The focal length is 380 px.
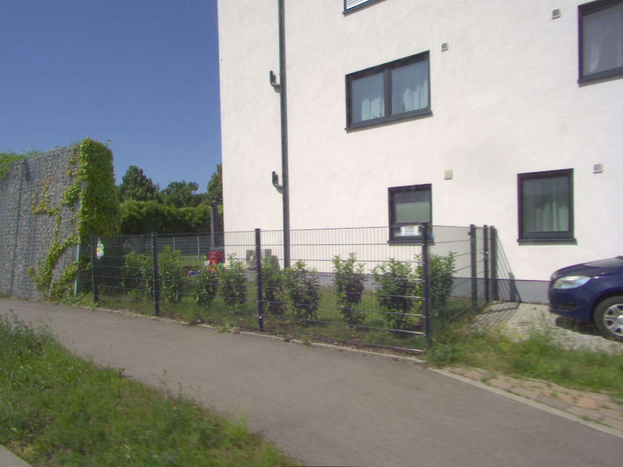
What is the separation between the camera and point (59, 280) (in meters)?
9.22

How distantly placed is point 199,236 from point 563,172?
2989 cm

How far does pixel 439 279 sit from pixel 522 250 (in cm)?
356

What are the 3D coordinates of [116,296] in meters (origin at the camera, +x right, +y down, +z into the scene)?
(-4.40, 1.37, 8.71)

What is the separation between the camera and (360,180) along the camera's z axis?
955 cm

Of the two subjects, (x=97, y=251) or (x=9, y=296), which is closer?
(x=97, y=251)

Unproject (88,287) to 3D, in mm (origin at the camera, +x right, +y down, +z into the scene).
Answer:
(-5245, 1232, 9138)

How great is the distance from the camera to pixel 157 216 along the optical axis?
3095 cm

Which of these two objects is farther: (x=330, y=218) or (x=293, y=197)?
(x=293, y=197)

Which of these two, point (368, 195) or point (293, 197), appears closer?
point (368, 195)

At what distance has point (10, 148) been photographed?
478 inches

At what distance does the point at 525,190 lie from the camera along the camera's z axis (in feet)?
24.8

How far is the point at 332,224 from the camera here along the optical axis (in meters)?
10.1

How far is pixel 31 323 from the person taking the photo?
6556mm

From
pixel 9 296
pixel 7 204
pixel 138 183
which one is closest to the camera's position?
pixel 9 296

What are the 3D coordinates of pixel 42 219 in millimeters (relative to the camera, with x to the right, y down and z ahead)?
(-6946, -347, 10075)

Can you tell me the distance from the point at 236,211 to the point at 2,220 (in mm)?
6741

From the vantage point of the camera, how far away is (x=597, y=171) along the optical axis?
22.2ft

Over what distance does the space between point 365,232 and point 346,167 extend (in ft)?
5.49

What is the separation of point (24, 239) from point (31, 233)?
0.42m

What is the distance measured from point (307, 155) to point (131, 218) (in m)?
22.7

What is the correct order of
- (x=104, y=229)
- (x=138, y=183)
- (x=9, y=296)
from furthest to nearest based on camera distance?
(x=138, y=183) > (x=9, y=296) > (x=104, y=229)

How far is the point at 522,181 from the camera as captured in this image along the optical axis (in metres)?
7.54
